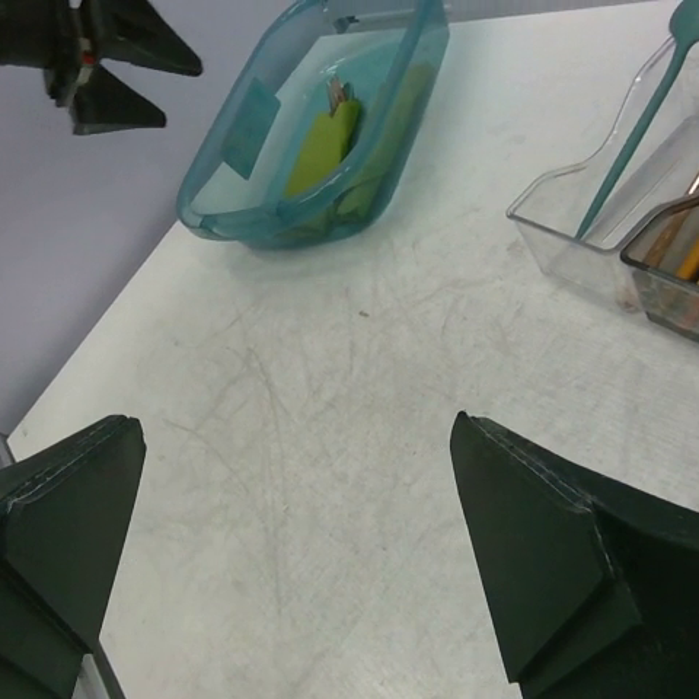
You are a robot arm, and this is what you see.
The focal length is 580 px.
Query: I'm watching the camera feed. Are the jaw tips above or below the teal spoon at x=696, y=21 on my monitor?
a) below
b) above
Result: a) below
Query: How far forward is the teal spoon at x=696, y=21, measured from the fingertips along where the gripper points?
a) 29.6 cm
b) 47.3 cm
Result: a) 29.6 cm
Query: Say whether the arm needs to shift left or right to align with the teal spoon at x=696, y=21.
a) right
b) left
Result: a) right
